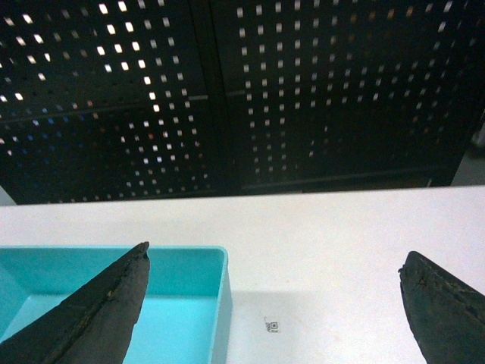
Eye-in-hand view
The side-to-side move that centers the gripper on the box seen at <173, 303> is 111mm left.
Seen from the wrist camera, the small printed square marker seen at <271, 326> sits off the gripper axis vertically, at 261mm down.
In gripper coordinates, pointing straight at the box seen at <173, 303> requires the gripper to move down.
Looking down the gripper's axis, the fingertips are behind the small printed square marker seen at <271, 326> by 159mm.
